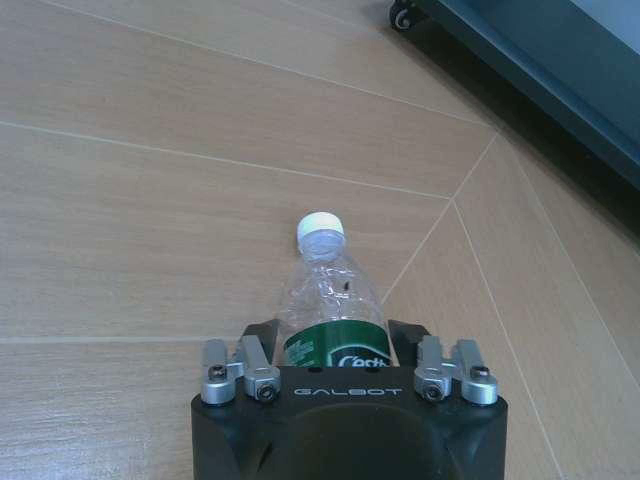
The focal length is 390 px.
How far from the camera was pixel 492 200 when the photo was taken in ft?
1.377

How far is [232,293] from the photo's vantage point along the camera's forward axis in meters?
0.247

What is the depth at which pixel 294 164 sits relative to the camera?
329 mm

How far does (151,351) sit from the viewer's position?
21.1cm

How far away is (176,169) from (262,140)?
81 mm

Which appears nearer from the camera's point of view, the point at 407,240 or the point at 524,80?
the point at 407,240

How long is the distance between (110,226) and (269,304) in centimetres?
10.9

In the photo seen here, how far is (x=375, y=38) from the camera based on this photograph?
1.675ft

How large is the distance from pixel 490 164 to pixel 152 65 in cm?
37.1

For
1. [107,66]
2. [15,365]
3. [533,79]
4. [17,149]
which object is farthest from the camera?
[533,79]

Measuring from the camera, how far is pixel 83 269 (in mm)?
219

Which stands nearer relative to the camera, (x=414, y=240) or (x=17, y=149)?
(x=17, y=149)

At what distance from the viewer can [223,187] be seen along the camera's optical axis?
11.29 inches

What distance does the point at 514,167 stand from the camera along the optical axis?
1.564 ft

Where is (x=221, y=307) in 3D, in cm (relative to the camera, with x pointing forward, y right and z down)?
(23.9, -5.7, 3.9)

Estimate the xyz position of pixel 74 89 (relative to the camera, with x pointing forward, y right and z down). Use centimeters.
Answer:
(28.0, -17.4, -11.2)

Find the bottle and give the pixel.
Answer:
[330, 305]

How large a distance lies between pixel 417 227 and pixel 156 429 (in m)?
0.255
